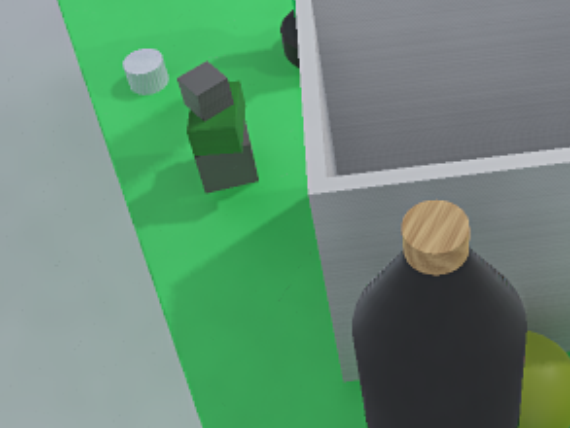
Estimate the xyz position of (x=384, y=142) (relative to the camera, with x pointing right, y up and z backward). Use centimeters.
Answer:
(8.4, 6.0, -79.7)

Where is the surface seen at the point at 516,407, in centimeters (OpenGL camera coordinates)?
(12.2, -10.2, -49.5)

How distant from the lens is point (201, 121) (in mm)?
805

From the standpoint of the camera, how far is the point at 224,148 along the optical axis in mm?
817

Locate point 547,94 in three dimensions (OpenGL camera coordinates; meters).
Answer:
(0.218, 0.099, -0.758)

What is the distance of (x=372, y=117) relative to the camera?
30.43 inches

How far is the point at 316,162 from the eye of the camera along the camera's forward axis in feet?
1.87

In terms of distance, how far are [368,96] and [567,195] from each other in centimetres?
23.2

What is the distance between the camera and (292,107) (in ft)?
3.01

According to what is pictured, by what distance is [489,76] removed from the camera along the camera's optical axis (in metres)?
0.74

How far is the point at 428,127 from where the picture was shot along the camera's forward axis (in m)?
0.78

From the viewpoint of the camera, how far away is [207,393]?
73.7 cm

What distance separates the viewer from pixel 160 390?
174.2 centimetres
